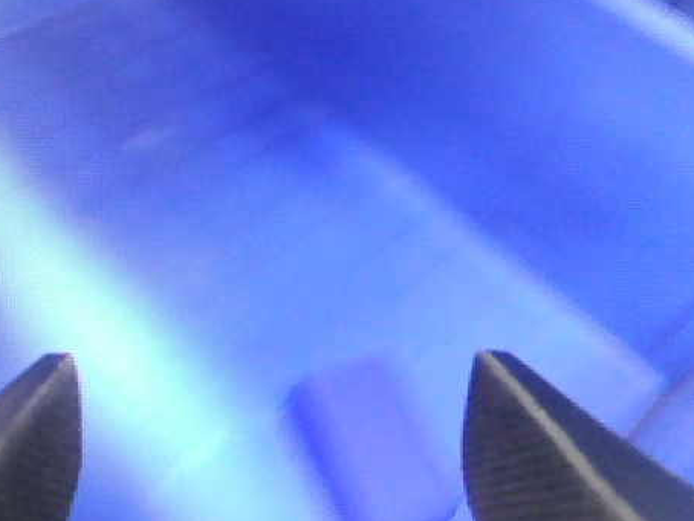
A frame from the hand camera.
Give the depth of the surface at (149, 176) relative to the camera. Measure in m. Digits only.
0.431
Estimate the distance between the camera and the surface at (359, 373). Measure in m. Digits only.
0.332
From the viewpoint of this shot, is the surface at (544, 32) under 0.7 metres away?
Yep
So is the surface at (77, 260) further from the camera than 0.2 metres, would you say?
Yep
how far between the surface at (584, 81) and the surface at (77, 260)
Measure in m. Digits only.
0.265
